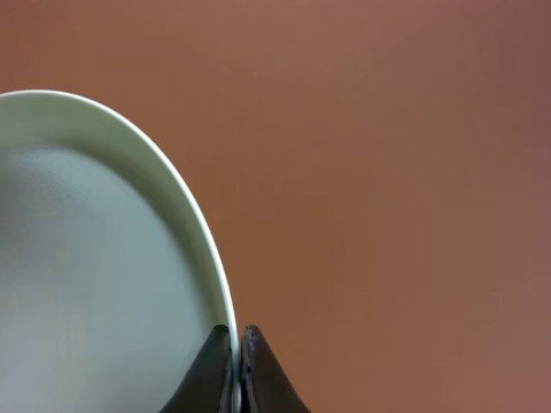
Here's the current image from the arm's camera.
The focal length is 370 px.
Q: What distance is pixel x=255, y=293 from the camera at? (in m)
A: roughly 0.52m
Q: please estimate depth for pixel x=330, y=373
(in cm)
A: roughly 54cm
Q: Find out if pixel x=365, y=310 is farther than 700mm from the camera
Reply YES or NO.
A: NO
